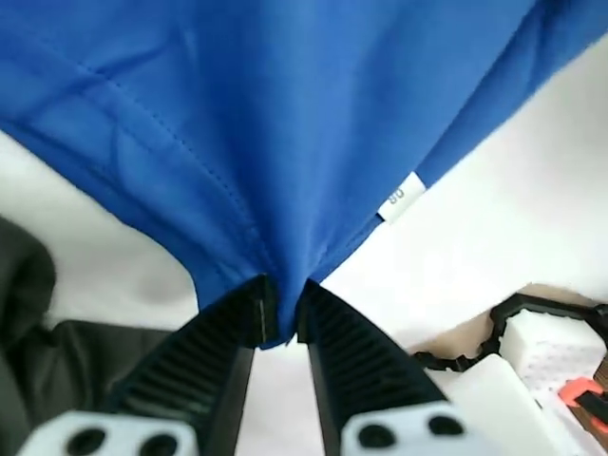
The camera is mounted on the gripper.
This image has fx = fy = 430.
Who's farther from the camera here, point (469, 291) or point (132, 317)? Use a full sentence.
Of the two, point (469, 291) and point (132, 317), the farther is point (469, 291).
Who's farther from the camera here, point (199, 66) or point (156, 416)? Use a full sentence.
Of the two, point (199, 66) and point (156, 416), the farther is point (199, 66).
Who's farther from the camera here, point (67, 95) or point (60, 236)? Use a full sentence.
Of the two, point (67, 95) and point (60, 236), the farther is point (60, 236).
Where along the depth axis is point (537, 123), counting from the camera? No need to be exact. Use a full sentence.
As far as I can tell, point (537, 123) is 147 millimeters from the camera.
I'd like to know the distance between point (132, 317) and point (67, 95). No need to be exact. Use a full sentence.
The direct distance between point (132, 317) and point (67, 95) works out to 84 millimeters.
